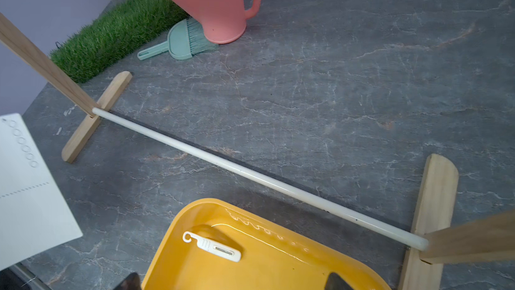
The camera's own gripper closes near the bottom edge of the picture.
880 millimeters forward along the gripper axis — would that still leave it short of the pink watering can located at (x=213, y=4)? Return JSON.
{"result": false}
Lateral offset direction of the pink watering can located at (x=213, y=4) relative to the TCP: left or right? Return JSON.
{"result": "left"}
